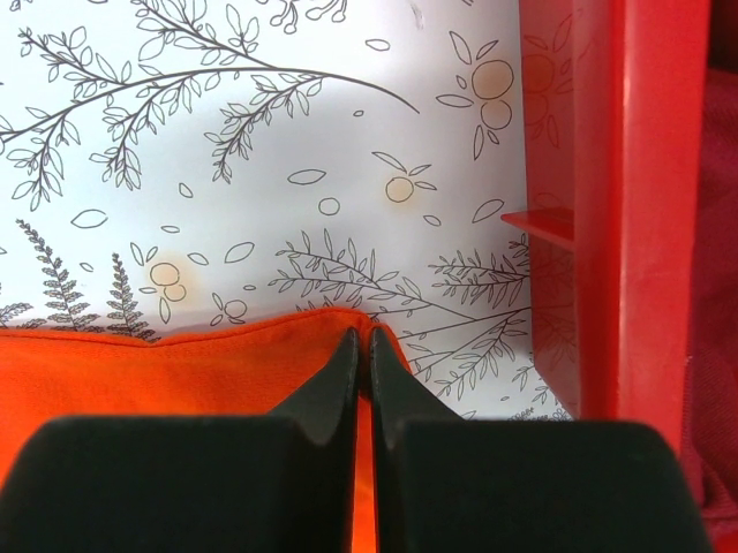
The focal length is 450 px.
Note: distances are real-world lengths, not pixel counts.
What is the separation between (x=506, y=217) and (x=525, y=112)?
0.100ft

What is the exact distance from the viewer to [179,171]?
0.439 feet

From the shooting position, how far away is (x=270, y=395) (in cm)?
15.0

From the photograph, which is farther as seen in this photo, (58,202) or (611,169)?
(58,202)

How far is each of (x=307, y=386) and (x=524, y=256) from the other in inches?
3.55

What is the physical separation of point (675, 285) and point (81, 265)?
0.153m

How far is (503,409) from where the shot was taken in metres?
0.166

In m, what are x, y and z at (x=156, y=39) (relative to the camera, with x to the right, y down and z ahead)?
(-0.059, -0.067, 0.124)

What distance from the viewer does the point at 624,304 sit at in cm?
7.1

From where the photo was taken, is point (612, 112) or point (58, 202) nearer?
point (612, 112)

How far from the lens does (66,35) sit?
12.2 cm

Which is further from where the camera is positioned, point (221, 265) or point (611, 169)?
point (221, 265)

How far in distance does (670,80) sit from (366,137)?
0.284ft

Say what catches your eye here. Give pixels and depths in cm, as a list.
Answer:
- red bin (623, 209): 6.8 cm

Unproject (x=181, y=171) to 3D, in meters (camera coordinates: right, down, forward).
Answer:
(-0.056, -0.033, 0.134)

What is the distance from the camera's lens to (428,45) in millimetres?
130

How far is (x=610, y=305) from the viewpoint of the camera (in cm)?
7.3

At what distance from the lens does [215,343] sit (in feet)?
0.481
